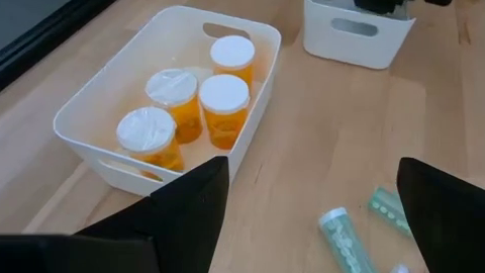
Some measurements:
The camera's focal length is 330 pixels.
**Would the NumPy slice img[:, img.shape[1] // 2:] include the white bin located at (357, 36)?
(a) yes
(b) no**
a

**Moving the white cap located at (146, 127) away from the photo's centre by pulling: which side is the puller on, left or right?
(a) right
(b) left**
b

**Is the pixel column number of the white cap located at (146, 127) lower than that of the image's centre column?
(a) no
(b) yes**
b

